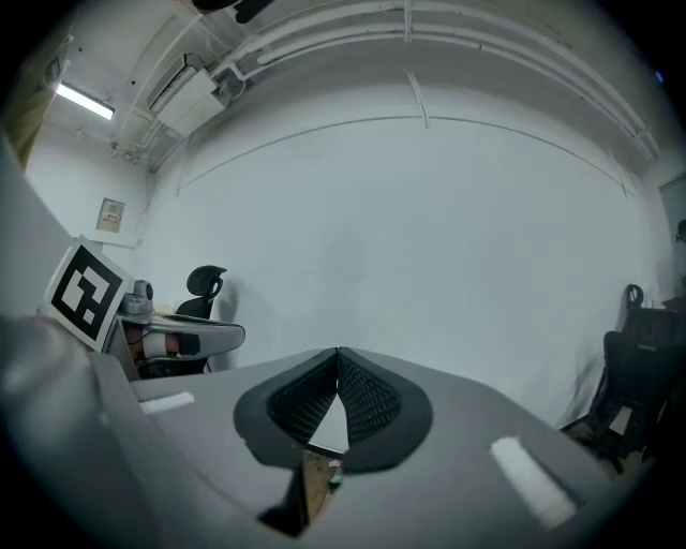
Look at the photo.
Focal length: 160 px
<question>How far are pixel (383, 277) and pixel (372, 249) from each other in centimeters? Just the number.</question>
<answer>13.7</answer>
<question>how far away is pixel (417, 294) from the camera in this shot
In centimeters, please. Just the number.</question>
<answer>66.2</answer>
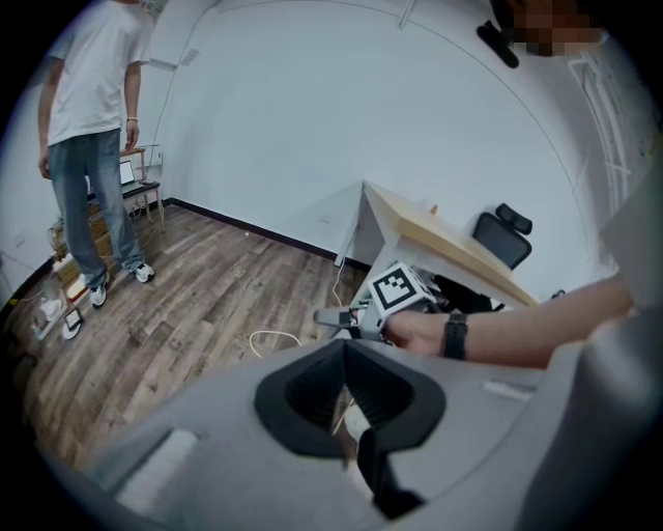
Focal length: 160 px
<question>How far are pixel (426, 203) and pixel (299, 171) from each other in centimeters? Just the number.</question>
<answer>104.3</answer>
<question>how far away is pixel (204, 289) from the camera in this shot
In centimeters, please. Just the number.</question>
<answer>75.4</answer>
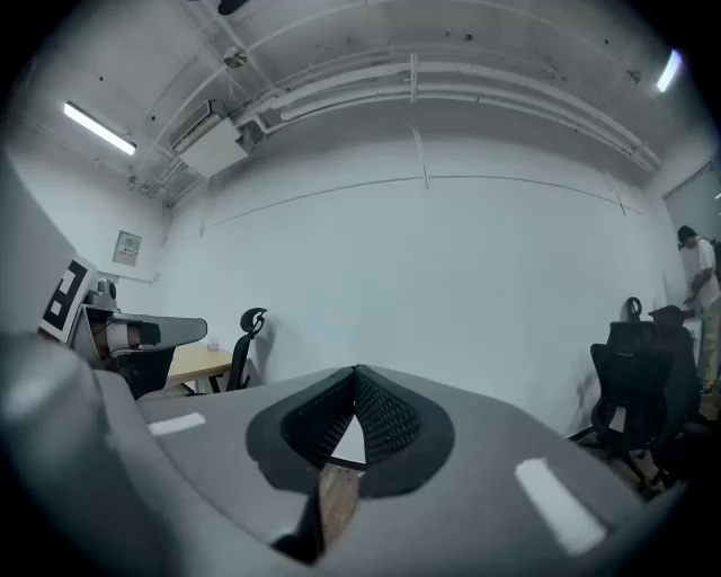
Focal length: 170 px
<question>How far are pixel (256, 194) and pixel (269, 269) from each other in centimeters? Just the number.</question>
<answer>96.0</answer>
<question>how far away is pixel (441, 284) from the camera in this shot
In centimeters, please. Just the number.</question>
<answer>96.2</answer>
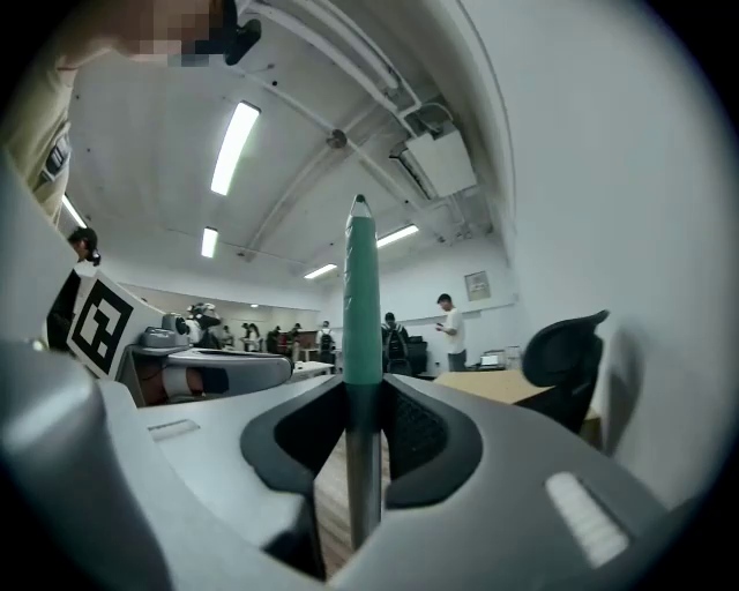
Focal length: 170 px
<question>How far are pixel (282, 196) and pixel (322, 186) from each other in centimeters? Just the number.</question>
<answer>74.2</answer>
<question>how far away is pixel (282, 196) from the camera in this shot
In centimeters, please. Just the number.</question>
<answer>266.0</answer>
